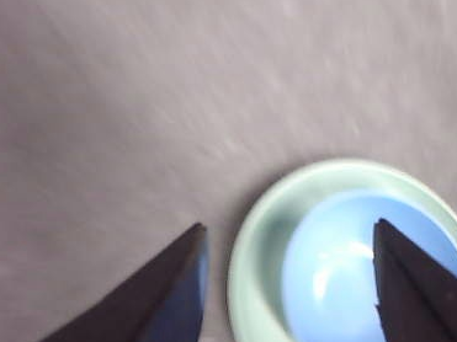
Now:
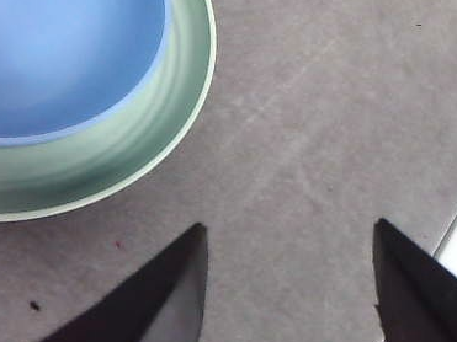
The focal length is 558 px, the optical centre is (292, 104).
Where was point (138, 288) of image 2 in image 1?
on the gripper
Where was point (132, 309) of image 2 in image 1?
on the gripper
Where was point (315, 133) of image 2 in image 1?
out of view
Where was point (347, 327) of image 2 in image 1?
out of view
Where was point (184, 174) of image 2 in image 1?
out of view
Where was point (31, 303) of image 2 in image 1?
out of view
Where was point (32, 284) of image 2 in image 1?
out of view
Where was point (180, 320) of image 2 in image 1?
on the gripper
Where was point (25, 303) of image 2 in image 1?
out of view
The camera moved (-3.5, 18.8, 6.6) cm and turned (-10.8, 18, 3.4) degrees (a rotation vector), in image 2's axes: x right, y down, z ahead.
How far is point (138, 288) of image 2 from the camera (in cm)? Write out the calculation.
In image 1: it moves with the camera, so can't triangulate
Depth ≈ 9.2 cm
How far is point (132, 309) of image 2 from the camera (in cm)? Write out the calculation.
In image 1: it moves with the camera, so can't triangulate
Depth ≈ 8.5 cm
